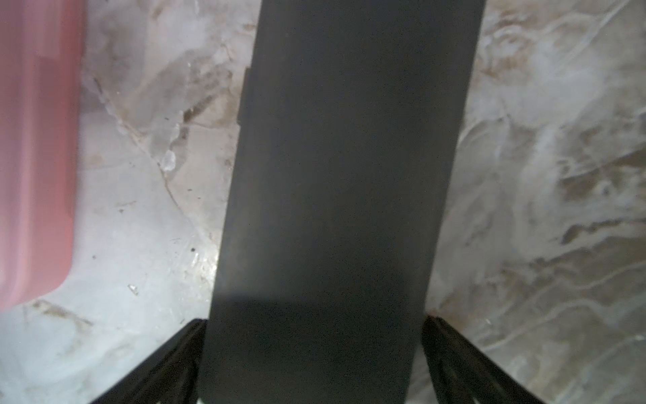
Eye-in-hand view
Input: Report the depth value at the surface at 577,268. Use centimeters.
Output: 9.4 centimeters
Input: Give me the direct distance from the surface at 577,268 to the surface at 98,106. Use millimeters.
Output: 215 millimeters
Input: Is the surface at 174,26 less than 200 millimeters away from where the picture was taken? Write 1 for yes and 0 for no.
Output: 1
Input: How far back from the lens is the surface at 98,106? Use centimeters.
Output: 10.0 centimeters
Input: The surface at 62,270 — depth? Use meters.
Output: 0.100 meters
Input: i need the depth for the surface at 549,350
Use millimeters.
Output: 95 millimeters
